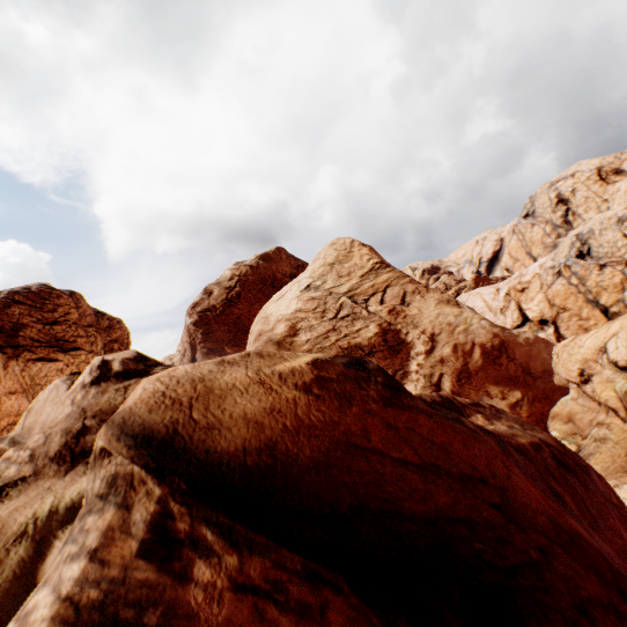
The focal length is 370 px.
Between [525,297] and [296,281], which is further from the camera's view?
[525,297]

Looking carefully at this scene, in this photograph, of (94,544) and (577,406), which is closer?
(94,544)

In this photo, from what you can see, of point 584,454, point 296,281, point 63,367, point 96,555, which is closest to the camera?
point 96,555

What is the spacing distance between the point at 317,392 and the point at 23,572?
4328 millimetres

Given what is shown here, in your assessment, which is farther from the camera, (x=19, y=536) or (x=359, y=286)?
(x=359, y=286)

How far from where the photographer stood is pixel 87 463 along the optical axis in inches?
252

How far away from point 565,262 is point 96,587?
54.0 metres

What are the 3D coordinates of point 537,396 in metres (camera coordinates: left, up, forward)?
(-16.67, -6.12, 28.77)

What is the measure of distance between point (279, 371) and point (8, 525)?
4.31 metres

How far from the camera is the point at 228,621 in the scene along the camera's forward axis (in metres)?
3.55

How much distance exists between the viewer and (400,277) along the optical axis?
125ft

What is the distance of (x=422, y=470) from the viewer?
502cm

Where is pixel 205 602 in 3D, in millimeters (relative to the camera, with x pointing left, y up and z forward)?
(1045, -2752, 3629)

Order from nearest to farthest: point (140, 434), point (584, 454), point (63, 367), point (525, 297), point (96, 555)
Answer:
point (96, 555) → point (140, 434) → point (584, 454) → point (63, 367) → point (525, 297)

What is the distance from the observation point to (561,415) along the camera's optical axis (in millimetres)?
22982

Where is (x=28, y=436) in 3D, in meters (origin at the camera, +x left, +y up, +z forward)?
(7.11, -3.05, 9.06)

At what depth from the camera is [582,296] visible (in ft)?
146

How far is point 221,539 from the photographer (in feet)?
13.2

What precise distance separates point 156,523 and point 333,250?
40.4m

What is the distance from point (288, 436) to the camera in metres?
4.81

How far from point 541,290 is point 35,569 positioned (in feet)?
181

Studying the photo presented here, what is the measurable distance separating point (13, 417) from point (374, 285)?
99.9 ft

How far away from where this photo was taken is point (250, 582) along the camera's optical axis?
12.6 feet
